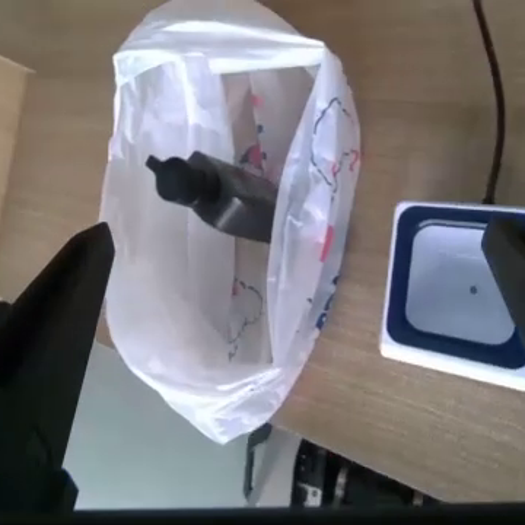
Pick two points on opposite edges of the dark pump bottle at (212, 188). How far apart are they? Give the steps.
Real size ≈ 4.4 cm
Edges: (201, 217), (224, 162)
Size in the image = sqrt((224 - 201)^2 + (217 - 162)^2) = 60 px
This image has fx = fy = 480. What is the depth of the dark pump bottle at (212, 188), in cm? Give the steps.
Depth = focal length * real size / size in the image = 480 * 4.4 / 60 = 35.2 cm
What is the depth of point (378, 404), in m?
0.35
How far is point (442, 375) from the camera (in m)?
0.33
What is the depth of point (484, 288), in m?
0.30
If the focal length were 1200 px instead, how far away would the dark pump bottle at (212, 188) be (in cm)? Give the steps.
Depth = focal length * real size / size in the image = 1200 * 4.4 / 60 = 88.0 cm
